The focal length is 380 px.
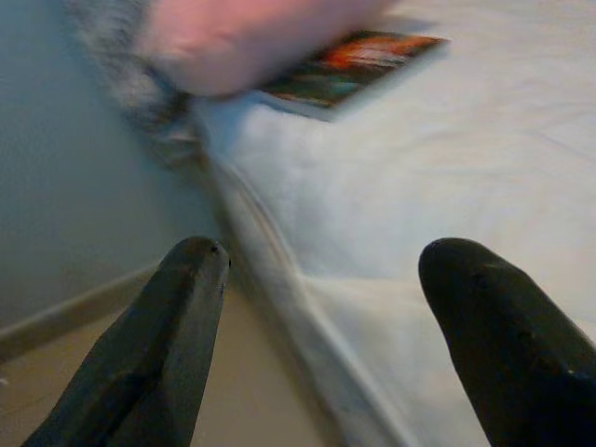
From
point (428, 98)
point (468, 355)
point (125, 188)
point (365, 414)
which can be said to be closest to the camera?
point (468, 355)

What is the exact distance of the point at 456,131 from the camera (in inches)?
13.78

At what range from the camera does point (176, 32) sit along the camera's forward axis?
43.5 centimetres

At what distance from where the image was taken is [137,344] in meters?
0.061

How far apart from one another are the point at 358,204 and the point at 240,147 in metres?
0.196

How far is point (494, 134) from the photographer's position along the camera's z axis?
0.333 m

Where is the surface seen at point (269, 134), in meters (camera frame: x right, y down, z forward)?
(-0.031, -0.100, 0.434)

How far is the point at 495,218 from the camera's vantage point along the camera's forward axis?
25.8cm

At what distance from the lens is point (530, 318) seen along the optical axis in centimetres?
6.6

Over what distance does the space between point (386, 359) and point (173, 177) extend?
810 mm

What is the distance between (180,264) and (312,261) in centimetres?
22.0

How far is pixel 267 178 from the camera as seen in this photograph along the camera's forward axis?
1.278ft

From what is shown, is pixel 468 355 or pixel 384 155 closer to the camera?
pixel 468 355

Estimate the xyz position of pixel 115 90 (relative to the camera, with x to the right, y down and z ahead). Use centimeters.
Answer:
(-32.4, -23.3, 67.0)

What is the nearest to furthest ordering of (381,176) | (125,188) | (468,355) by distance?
1. (468,355)
2. (381,176)
3. (125,188)

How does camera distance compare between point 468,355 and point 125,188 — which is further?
point 125,188

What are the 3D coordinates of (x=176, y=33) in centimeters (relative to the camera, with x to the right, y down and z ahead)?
(-13.9, -21.8, 43.4)

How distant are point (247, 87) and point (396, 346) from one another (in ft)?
1.237

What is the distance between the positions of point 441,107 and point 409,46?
0.161m

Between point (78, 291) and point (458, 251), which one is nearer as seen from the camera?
point (458, 251)

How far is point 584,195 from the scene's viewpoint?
256mm

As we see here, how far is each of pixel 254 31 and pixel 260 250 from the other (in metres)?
0.274

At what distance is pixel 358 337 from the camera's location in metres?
0.244
